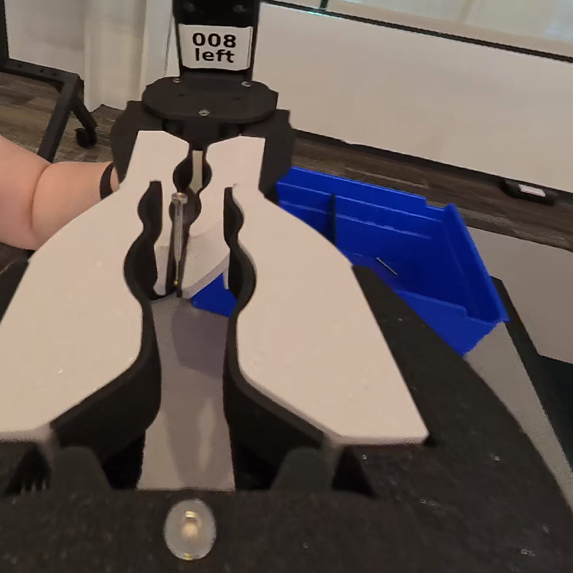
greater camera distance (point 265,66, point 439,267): Point 265,66
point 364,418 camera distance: 7.2 cm
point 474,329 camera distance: 44.8 cm
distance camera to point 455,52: 259.7 cm
